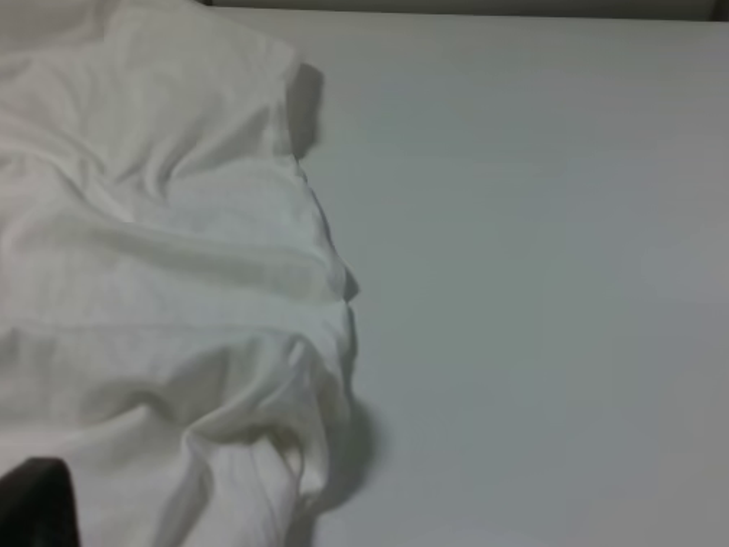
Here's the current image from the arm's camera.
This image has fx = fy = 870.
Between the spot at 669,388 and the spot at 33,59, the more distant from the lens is the spot at 33,59.
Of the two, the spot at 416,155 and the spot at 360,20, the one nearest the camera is the spot at 416,155.
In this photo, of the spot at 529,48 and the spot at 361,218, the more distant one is the spot at 529,48.
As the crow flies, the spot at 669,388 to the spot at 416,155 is 22 cm.
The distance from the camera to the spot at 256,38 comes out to 59 cm.
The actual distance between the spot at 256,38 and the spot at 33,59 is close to 14 cm.
